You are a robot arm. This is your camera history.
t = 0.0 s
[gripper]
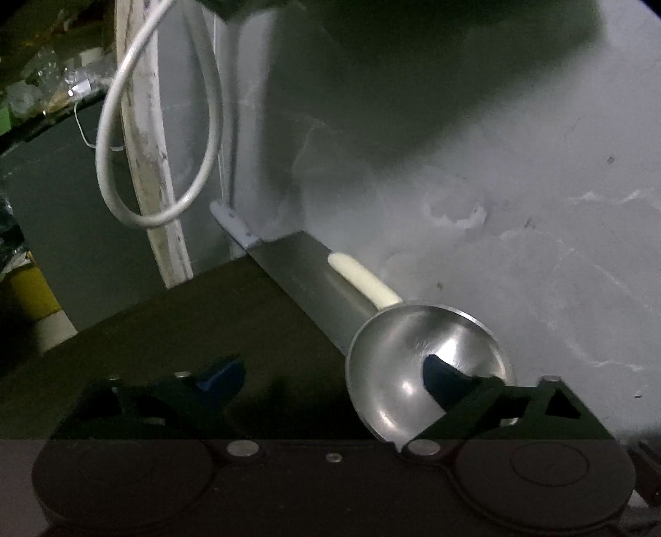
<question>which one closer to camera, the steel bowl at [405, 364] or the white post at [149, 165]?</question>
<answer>the steel bowl</answer>
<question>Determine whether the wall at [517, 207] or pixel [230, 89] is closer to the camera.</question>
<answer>the wall at [517, 207]</answer>
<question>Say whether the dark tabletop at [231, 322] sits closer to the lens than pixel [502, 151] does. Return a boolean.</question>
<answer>false</answer>
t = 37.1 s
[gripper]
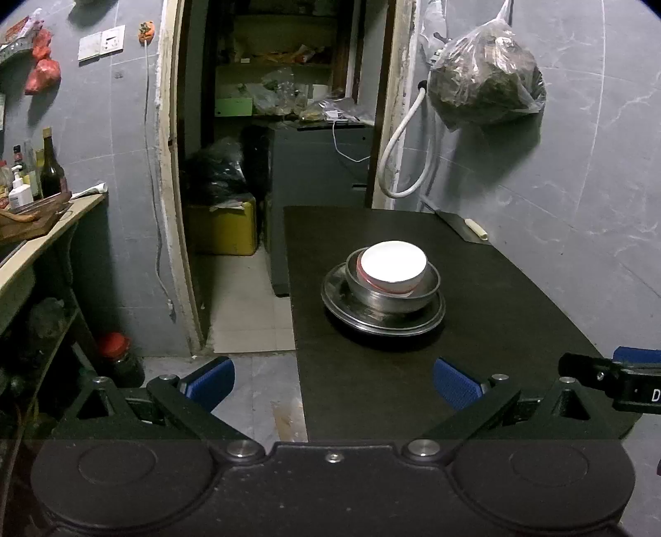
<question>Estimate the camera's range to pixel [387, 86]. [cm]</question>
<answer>87 cm</answer>
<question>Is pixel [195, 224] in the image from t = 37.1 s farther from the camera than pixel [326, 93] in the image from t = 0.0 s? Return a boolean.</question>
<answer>true</answer>
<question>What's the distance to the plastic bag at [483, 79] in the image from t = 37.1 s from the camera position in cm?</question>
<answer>46 cm</answer>
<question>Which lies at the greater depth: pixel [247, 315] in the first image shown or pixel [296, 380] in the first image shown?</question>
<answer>pixel [247, 315] in the first image shown</answer>
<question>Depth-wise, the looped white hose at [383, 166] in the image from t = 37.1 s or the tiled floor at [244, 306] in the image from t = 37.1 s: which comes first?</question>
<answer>the looped white hose</answer>
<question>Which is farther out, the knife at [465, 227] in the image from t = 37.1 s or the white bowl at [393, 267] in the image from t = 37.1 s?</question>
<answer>the knife</answer>
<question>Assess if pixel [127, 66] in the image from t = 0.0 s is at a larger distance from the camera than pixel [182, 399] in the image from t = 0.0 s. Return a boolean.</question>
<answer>true</answer>
